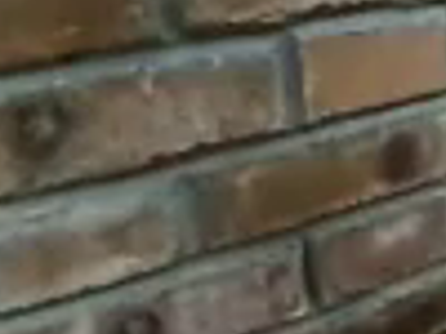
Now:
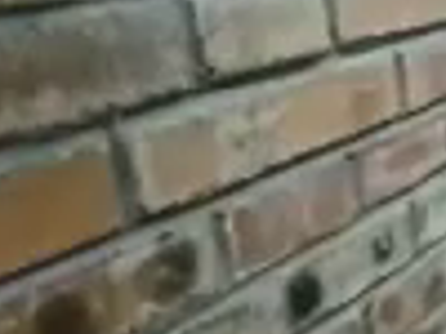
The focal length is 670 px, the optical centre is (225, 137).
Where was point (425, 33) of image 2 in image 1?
out of view
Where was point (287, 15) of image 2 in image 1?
out of view
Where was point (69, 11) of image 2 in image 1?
out of view
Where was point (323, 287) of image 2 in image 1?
out of view
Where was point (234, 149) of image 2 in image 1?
out of view
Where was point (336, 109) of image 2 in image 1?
out of view
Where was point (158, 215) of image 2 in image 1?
out of view
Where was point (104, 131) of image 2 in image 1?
out of view
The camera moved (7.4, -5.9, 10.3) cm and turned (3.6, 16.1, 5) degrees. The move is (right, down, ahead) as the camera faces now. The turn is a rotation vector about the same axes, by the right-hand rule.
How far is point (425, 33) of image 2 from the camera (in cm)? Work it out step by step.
Match in image 1: out of view, so can't triangulate
Depth by eye ≈ 51.0 cm
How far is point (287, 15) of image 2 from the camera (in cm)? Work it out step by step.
Match in image 1: out of view, so can't triangulate
Depth by eye ≈ 40.9 cm
